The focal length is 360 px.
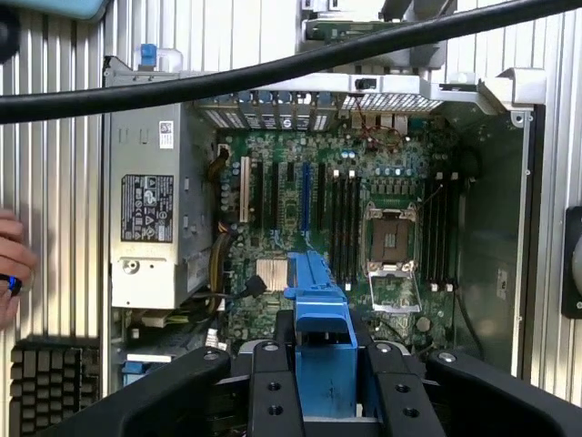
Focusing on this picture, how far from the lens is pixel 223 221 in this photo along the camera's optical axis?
1.519ft

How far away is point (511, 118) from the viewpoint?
0.335m

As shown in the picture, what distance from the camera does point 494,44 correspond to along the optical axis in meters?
0.495

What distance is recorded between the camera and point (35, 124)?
1.658 feet

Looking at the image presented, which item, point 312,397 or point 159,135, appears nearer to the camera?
point 312,397

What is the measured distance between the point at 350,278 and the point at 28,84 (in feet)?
1.720

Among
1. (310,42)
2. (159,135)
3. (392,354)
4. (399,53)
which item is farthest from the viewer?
(399,53)

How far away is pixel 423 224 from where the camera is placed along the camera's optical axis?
48.6 cm

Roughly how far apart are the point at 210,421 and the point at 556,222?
0.572 m

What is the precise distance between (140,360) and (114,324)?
45 millimetres

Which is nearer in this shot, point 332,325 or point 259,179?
point 332,325

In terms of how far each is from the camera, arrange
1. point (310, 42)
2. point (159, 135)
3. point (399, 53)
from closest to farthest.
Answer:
point (159, 135), point (310, 42), point (399, 53)

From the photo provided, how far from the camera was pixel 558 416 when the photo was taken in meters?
0.077

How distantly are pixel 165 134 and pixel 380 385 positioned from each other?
1.022 feet

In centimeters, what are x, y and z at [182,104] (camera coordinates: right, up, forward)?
(-10.3, 11.2, 33.9)

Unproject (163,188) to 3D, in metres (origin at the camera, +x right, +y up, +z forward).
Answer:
(-0.121, 0.032, 0.339)

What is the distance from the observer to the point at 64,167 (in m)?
0.509

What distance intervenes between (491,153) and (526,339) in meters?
0.199

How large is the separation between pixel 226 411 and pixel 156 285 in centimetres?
26.6

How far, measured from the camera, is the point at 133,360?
356mm

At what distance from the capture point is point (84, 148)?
1.667 ft

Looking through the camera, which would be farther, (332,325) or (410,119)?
(410,119)

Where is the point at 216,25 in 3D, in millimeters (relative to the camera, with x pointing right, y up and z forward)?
(-103, 274, 493)
